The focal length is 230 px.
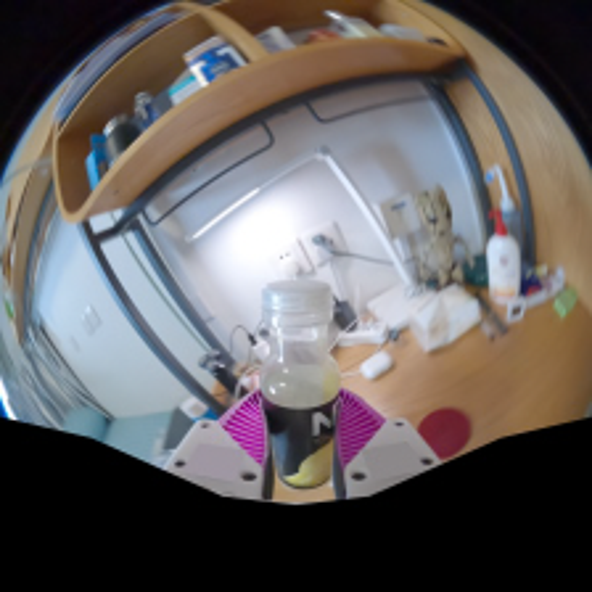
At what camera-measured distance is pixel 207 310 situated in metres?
0.34

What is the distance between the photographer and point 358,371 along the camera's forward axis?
23.9 centimetres

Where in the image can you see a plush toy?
(424,233)

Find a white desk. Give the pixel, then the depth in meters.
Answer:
(265,225), 0.289 meters

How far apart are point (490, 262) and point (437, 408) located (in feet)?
0.53

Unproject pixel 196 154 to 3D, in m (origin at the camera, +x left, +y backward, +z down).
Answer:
(0.099, -0.180, -0.138)

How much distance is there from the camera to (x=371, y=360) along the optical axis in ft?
0.74

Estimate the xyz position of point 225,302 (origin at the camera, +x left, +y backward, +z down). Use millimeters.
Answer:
(107, -334, 12)

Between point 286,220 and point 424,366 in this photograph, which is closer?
point 424,366

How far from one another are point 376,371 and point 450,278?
5.64 inches

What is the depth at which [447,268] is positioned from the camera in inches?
8.97

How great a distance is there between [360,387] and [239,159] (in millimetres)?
306

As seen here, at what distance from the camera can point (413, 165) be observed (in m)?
0.25

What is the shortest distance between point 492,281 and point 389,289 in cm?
15.7

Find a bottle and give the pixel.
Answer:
(299,358)

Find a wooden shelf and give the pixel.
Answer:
(239, 93)

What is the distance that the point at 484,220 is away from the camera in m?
0.25

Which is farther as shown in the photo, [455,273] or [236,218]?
[236,218]

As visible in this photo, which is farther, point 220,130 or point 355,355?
point 355,355

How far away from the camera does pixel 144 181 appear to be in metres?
0.17

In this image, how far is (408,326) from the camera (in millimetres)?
252
